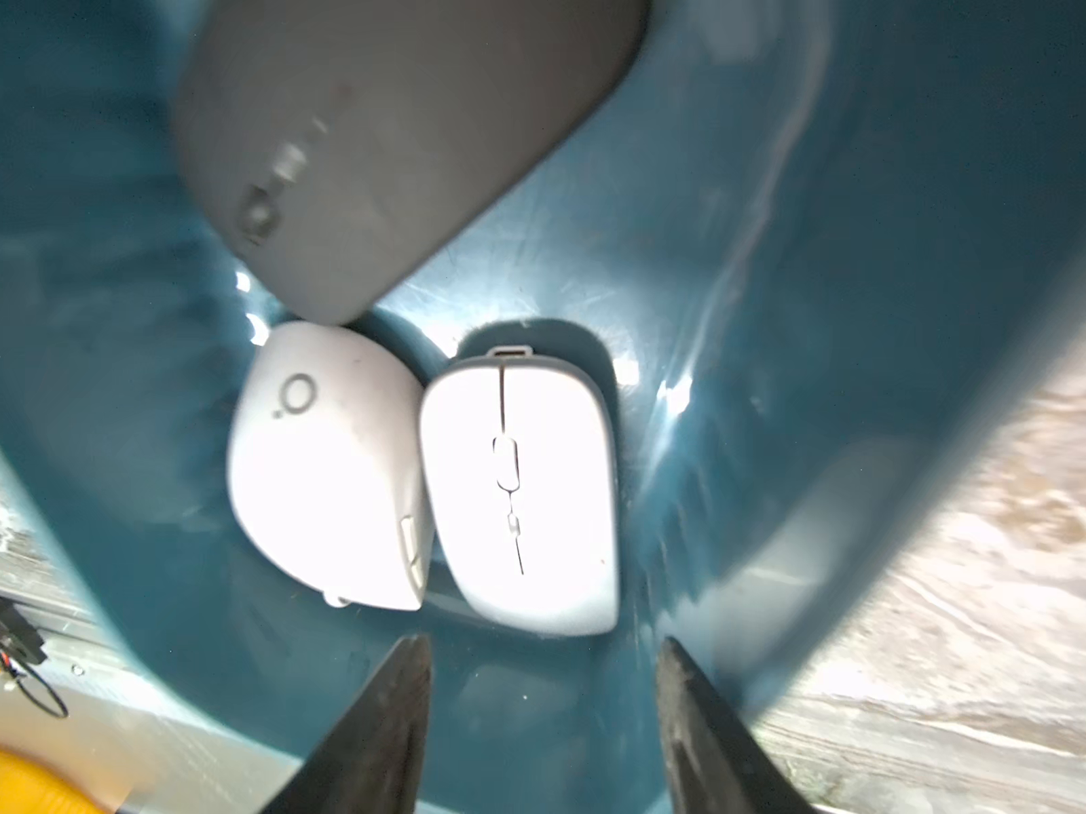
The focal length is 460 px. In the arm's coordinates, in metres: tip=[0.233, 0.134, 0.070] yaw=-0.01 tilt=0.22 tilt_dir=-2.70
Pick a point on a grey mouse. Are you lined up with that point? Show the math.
Grey mouse: at (392, 129)
Where the gripper would land: (573, 510)
Offset right in the image ~ -0.038 m
Offset up in the image ~ 0.089 m
Image right, in the arm's axes = (cos(yaw), sin(yaw)) = (cos(-0.01), sin(-0.01)) = (1.000, -0.010)
Image up, in the arm's axes = (-sin(yaw), cos(yaw)) = (0.010, 1.000)
Move = offset right * image right + offset up * image up = -0.038 * (1.000, -0.010) + 0.089 * (0.010, 1.000) = (-0.037, 0.089) m
Goal = tip + move = (0.233, 0.134) + (-0.037, 0.089) = (0.196, 0.223) m
Distance to move = sqrt((-0.037)**2 + 0.089**2) = 0.096 m
Lined up (within 0.02 m)? 0.096 >= 0.02, so no
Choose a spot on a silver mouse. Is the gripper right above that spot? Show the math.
Silver mouse: at (523, 488)
Where the gripper would land: (573, 510)
Offset right in the image ~ -0.014 m
Offset up in the image ~ 0.007 m
Image right, in the arm's axes = (cos(yaw), sin(yaw)) = (cos(-0.01), sin(-0.01)) = (1.000, -0.010)
Image up, in the arm's axes = (-sin(yaw), cos(yaw)) = (0.010, 1.000)
Move = offset right * image right + offset up * image up = -0.014 * (1.000, -0.010) + 0.007 * (0.010, 1.000) = (-0.014, 0.007) m
Goal = tip + move = (0.233, 0.134) + (-0.014, 0.007) = (0.219, 0.141) m
Distance to move = sqrt((-0.014)**2 + 0.007**2) = 0.016 m
Lined up (within 0.02 m)? 0.016 < 0.02, so yes
